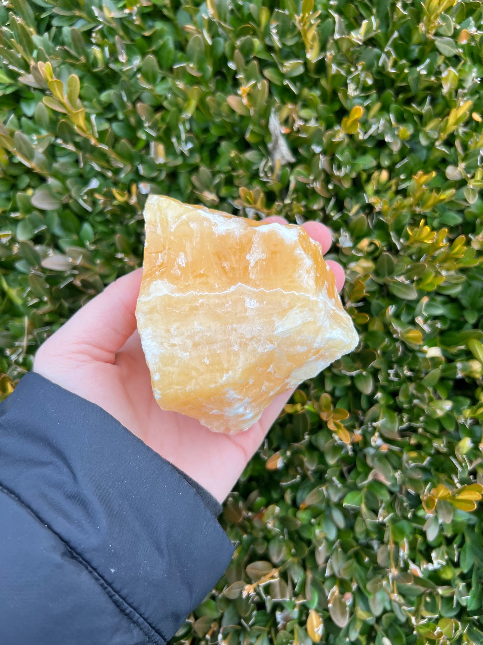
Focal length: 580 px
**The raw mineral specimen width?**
Probably around 0.086m.

